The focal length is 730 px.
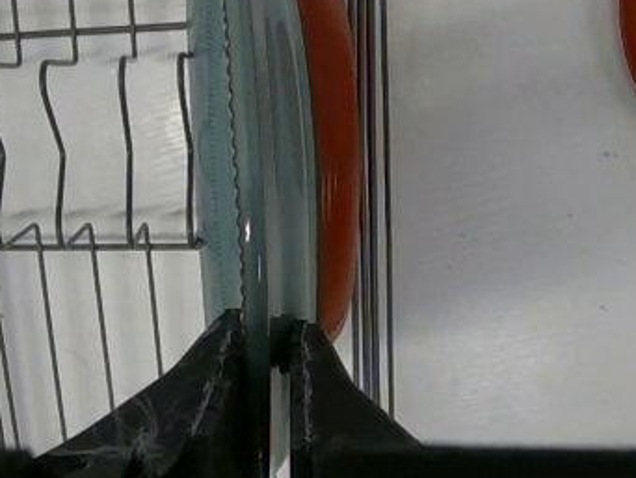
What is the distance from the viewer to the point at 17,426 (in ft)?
1.435

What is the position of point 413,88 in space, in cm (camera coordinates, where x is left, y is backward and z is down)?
(-4.7, -36.4, -7.4)

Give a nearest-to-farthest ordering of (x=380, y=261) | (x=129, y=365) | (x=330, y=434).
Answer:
1. (x=330, y=434)
2. (x=380, y=261)
3. (x=129, y=365)

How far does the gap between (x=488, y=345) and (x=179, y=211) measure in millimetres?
179

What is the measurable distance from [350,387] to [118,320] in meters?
0.332

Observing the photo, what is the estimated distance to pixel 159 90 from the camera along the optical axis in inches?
14.97

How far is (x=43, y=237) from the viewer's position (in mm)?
409

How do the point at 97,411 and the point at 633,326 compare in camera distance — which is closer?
the point at 633,326

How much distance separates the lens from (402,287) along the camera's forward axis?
387mm

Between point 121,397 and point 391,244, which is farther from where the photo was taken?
point 121,397

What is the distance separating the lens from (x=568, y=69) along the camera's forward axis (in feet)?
1.157

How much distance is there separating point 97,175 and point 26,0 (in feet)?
0.319

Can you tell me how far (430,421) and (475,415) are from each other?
2.4cm

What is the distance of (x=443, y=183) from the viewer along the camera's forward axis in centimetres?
37.2

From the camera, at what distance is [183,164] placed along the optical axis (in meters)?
0.387

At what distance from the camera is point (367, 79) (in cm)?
36.4

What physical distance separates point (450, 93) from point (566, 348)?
0.476 feet

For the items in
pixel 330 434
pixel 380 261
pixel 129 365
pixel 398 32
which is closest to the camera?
pixel 330 434

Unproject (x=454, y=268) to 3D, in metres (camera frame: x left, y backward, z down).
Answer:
(-0.071, -0.381, 0.016)

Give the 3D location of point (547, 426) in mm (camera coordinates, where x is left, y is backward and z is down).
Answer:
(-123, -393, 101)

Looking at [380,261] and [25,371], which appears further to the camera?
[25,371]

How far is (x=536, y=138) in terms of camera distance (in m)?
0.361

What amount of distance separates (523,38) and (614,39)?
42 mm
